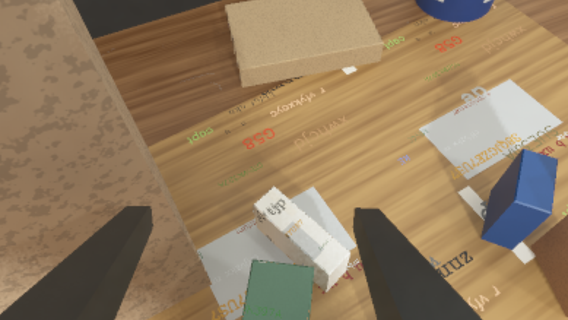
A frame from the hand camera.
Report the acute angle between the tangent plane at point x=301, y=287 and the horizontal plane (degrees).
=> 0
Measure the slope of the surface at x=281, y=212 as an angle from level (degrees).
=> 0
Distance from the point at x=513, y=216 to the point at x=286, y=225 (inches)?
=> 5.0
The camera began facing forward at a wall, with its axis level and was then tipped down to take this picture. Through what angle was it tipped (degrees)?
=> 58
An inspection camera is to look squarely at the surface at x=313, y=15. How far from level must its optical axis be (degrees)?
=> 90
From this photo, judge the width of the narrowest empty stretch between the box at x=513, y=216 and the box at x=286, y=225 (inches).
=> 3.5
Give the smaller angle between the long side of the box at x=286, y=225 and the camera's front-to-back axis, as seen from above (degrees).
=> 43
